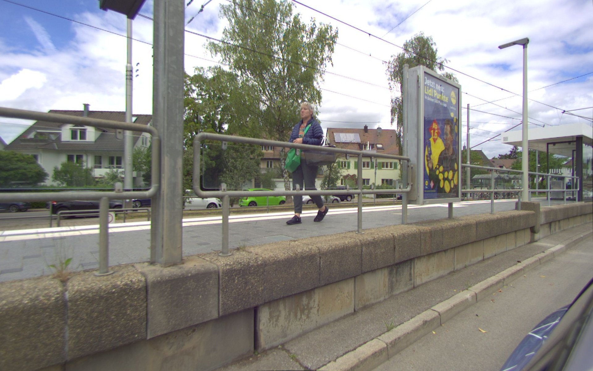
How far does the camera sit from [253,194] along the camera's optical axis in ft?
8.22

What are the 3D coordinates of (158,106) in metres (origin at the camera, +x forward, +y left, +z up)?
(2.11, 0.92, 0.50)

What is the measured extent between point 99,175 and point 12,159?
21.9 feet

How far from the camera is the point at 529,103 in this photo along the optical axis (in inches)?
292

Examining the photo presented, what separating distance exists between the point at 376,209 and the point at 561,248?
4109mm

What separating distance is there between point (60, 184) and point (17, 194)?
35256mm

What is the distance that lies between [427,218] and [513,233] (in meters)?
2.92

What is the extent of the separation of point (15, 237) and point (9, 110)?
212 cm

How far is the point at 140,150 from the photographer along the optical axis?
3785 cm

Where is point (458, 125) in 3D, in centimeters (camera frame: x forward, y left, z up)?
(490, -266, 87)

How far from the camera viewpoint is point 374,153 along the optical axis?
11.9ft

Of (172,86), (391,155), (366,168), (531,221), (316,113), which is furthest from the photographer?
(531,221)

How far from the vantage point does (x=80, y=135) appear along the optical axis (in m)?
40.0

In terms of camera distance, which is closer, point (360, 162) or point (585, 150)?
point (360, 162)

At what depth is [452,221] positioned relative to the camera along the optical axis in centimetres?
461

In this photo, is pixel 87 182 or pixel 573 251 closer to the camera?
pixel 573 251

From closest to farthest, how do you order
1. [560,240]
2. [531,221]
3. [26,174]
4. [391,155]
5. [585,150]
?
[391,155], [531,221], [560,240], [585,150], [26,174]

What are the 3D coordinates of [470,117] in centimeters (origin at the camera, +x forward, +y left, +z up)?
(3111, -1808, 628)

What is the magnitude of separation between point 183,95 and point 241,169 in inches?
27.1

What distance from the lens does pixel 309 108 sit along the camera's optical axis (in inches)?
172

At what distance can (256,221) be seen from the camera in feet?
14.8

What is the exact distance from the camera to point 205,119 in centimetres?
3714
